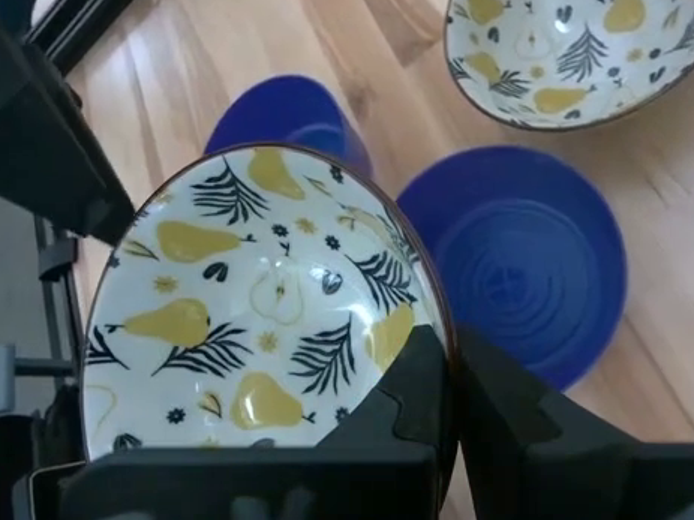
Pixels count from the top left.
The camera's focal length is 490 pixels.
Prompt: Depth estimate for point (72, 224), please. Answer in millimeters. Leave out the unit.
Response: 157

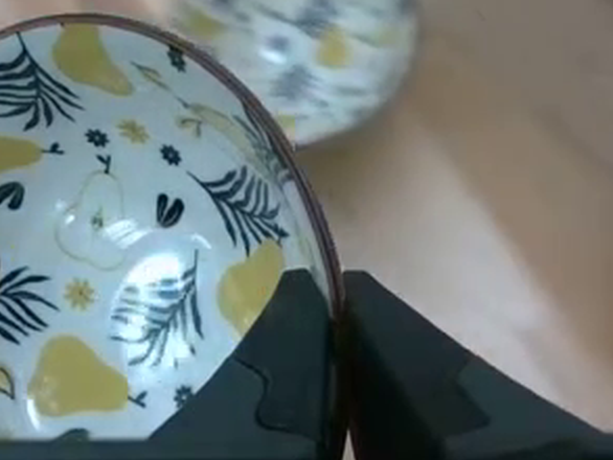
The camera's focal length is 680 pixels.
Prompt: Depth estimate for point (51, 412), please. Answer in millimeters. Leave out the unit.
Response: 152

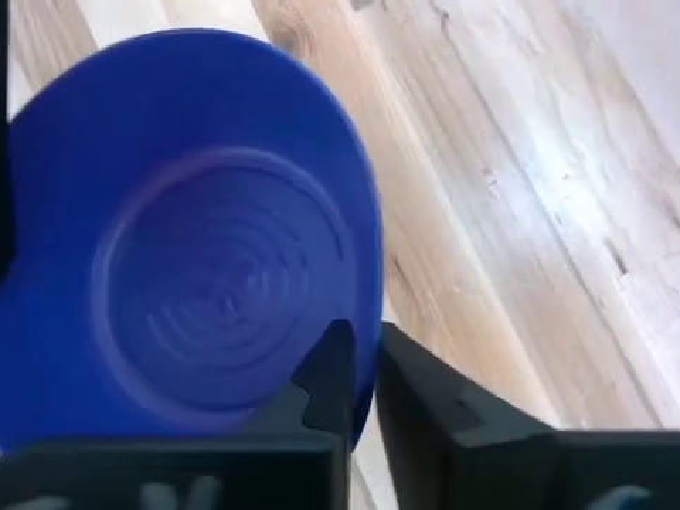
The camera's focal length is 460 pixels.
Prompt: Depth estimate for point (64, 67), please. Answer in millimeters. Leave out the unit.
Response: 253

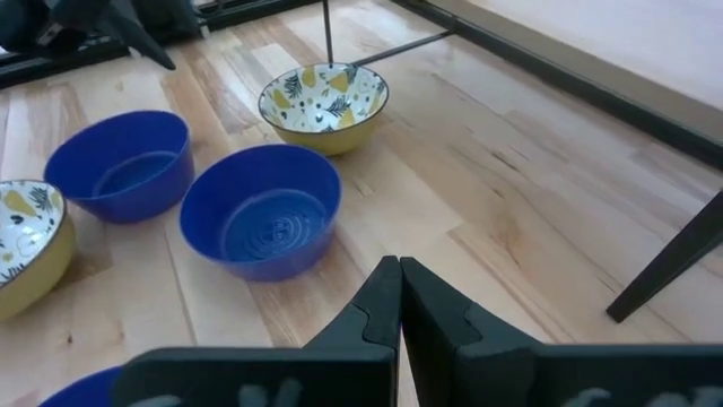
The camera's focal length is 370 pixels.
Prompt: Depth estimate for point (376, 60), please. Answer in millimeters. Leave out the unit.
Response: 498

